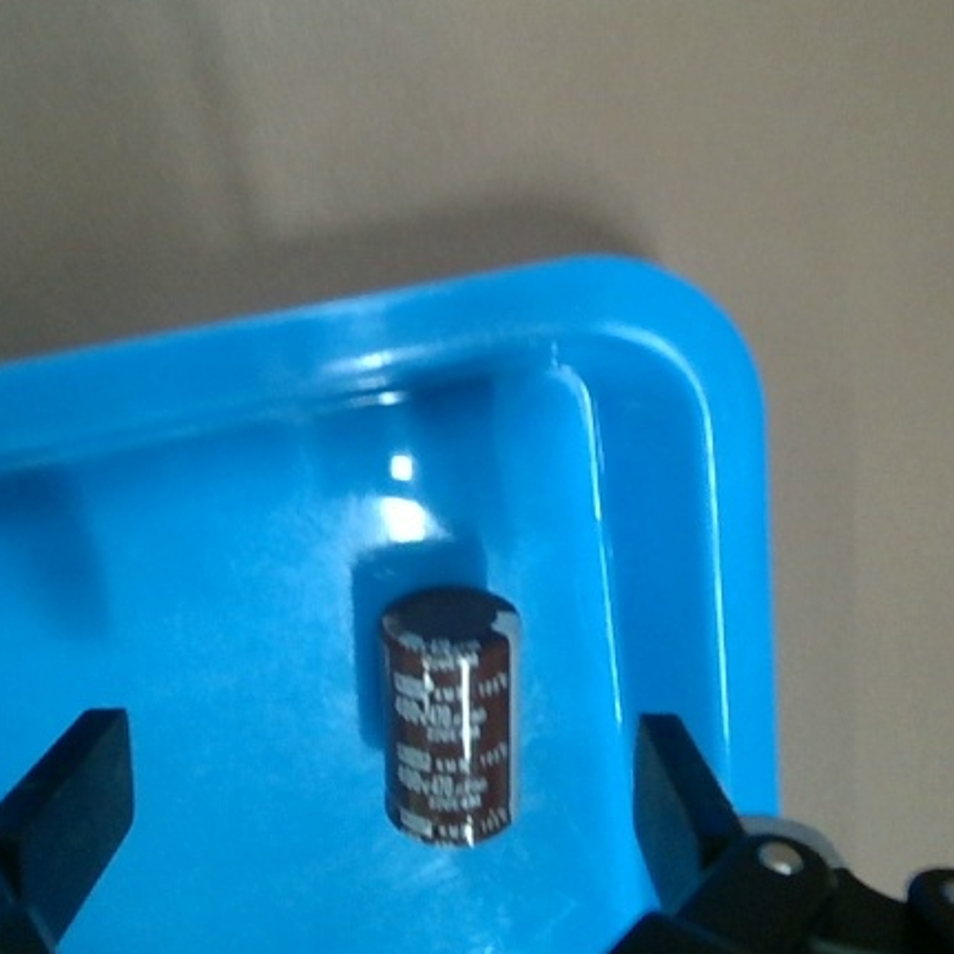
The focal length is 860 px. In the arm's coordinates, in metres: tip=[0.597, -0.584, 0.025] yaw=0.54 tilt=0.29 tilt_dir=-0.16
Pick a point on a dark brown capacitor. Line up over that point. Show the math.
Dark brown capacitor: pixel (452, 722)
Going straight down, the gripper lands at: (359, 675)
Offset right in the picture ≈ 0.015 m
Offset up in the picture ≈ 0.004 m
Picture right, in the arm's axes = (cos(yaw), sin(yaw)) = (cos(0.54), sin(0.54)) = (0.858, 0.514)
Picture up, in the arm's axes = (-sin(yaw), cos(yaw)) = (-0.514, 0.858)
Move = offset right × picture right + offset up × picture up = 0.015 × (0.858, 0.514) + 0.004 × (-0.514, 0.858) = (0.011, 0.011) m
Target = tip + move = (0.597, -0.584) + (0.011, 0.011) = (0.608, -0.573) m
Distance to move = √(0.011² + 0.011²) = 0.016 m
Lined up to begin with (within 0.02 m)? 0.016 < 0.02, so yes
